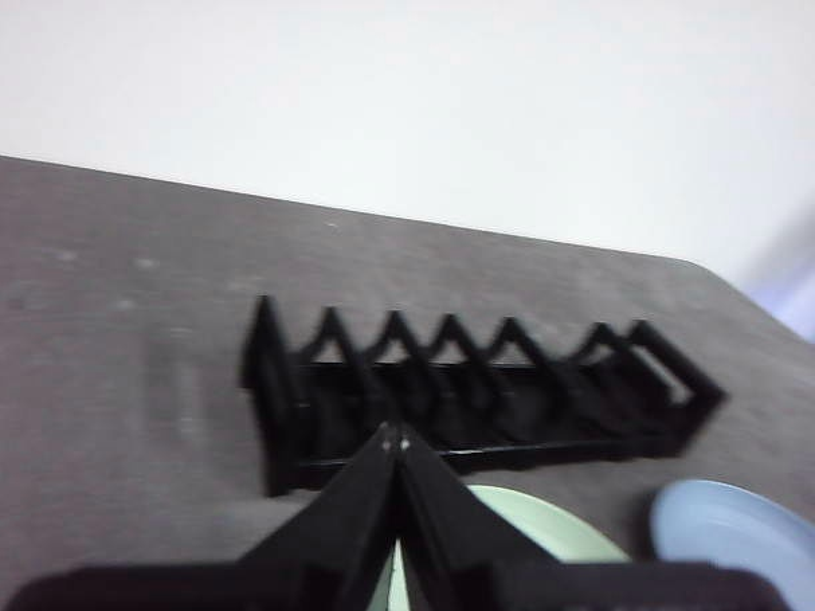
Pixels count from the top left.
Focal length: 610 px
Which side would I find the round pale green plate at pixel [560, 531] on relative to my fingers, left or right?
right
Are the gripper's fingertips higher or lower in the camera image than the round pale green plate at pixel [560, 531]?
higher
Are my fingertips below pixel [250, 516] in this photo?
no
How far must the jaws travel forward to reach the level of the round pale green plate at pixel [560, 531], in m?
0.225
